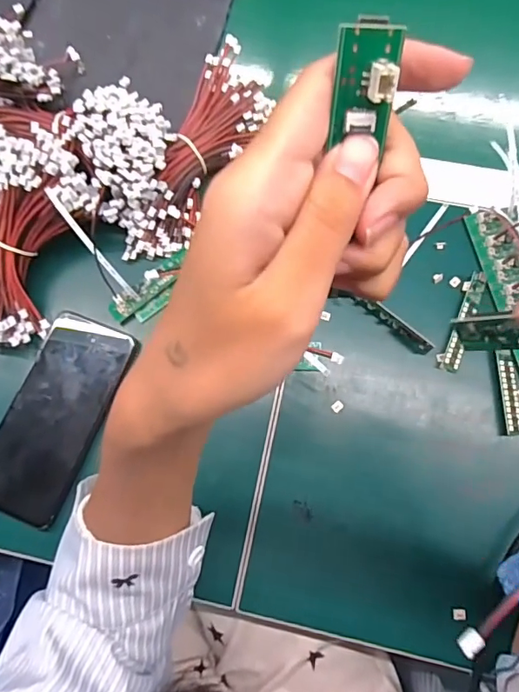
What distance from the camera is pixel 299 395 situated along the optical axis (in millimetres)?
384

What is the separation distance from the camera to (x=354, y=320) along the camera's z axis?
1.316ft

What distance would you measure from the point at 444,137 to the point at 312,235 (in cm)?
36.4

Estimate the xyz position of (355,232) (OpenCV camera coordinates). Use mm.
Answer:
(29, -34, 142)

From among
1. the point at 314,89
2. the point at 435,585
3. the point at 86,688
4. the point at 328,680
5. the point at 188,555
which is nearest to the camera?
the point at 314,89

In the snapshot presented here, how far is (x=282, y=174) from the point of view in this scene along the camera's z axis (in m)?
0.127

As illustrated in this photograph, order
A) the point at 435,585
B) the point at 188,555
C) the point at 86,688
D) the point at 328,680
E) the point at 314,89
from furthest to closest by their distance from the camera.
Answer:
the point at 328,680
the point at 435,585
the point at 188,555
the point at 86,688
the point at 314,89

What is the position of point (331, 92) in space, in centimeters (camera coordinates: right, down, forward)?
(2.0, -6.9, 12.8)

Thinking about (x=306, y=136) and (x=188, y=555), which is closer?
(x=306, y=136)

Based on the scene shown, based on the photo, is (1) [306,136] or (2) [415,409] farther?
(2) [415,409]

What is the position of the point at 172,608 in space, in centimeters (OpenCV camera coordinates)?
(-5.0, 15.0, 29.2)

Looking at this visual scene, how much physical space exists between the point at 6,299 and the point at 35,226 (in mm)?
62

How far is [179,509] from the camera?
256mm

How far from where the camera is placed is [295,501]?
1.214ft

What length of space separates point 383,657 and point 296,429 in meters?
0.262

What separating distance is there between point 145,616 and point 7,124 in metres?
0.372

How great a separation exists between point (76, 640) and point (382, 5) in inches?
37.88

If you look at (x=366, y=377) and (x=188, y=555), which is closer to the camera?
(x=188, y=555)

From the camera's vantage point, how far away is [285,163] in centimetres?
12.7

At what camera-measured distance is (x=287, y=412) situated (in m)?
0.383

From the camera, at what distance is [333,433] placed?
0.383 metres

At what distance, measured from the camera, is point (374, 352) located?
15.45 inches

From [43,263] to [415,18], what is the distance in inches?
30.92
